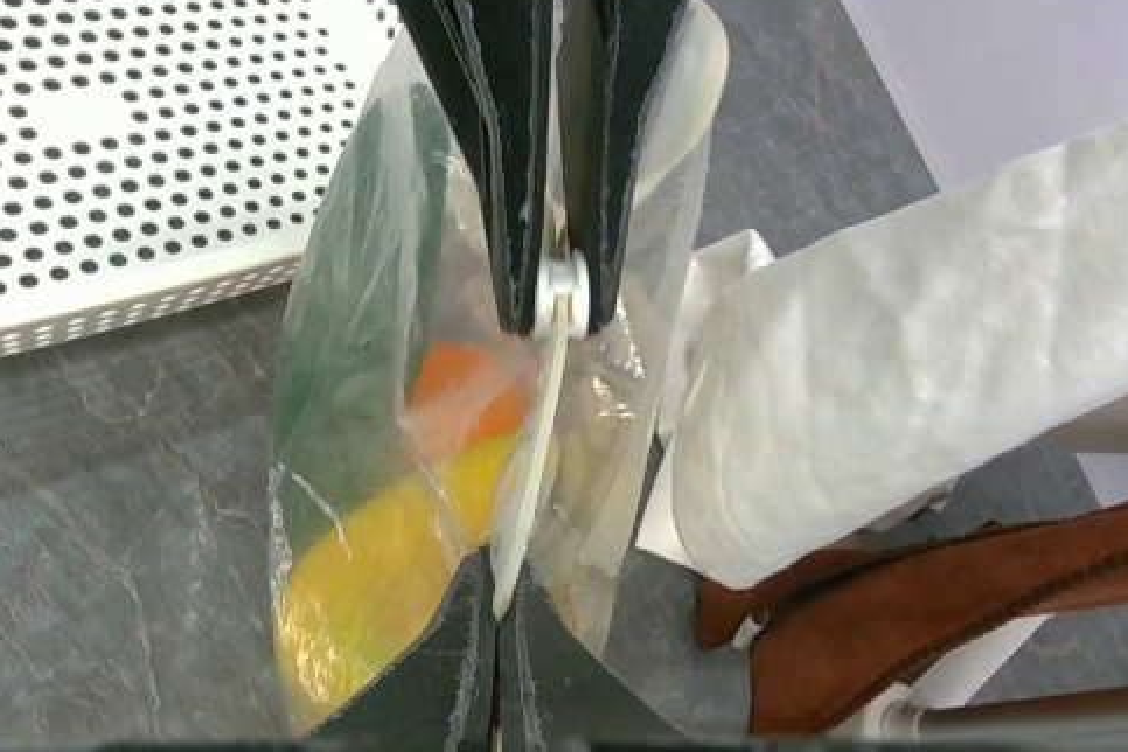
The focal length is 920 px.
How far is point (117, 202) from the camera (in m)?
0.388
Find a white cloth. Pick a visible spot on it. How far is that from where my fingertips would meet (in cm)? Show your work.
Where the fingertips would meet: pixel (499, 583), depth: about 14.9 cm
White cloth: pixel (872, 365), depth: about 21.1 cm
Ahead = object depth - fingertip depth = 21.1 - 14.9 = 6.2 cm
Right of the fingertips: about 8.6 cm
Down from the fingertips: about -4.2 cm
Total distance = sqrt(ahead^2 + right^2 + down^2) = sqrt(6.2^2 + 8.6^2 + (-4.2)^2) = 11.4 cm
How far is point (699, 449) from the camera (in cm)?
25.8
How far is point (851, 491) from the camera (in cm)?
22.4
